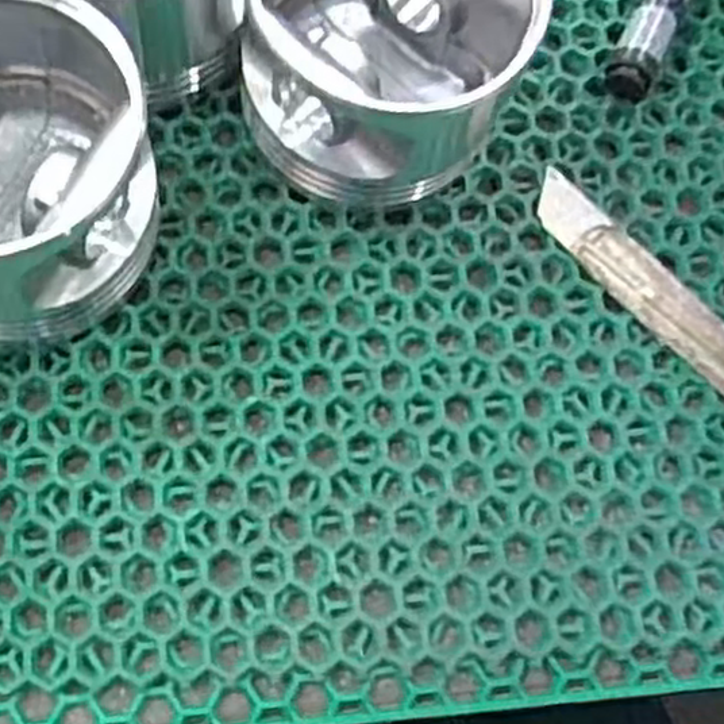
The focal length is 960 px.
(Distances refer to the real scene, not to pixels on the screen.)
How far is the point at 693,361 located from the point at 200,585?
162mm

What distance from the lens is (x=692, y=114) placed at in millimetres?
330

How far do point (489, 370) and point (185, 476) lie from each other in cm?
9.7

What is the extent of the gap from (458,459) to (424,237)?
0.233ft

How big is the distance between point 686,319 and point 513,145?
0.08 meters

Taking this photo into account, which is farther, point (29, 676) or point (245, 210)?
point (245, 210)

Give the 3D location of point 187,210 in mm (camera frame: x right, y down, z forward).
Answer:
(-55, -48, 298)

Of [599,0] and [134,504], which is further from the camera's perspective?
[599,0]

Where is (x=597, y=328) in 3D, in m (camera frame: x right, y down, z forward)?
(0.073, -0.011, 0.308)

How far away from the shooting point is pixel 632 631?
0.926ft

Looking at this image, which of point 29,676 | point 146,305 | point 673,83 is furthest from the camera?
point 673,83

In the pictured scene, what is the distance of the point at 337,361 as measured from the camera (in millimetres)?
292

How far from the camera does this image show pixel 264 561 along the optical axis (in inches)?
10.86

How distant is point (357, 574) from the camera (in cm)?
27.8

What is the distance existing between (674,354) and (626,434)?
1.18 inches

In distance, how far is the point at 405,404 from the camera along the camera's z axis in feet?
0.96

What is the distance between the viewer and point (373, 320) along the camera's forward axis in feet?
0.98

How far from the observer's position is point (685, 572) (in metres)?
0.29

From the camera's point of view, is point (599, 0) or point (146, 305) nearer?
point (146, 305)

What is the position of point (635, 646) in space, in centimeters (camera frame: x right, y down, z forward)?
(7.5, 7.8, 28.0)

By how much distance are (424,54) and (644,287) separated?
0.10m

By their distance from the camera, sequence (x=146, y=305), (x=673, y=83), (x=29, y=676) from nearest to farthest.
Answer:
1. (x=29, y=676)
2. (x=146, y=305)
3. (x=673, y=83)

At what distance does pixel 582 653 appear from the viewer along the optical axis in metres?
0.28
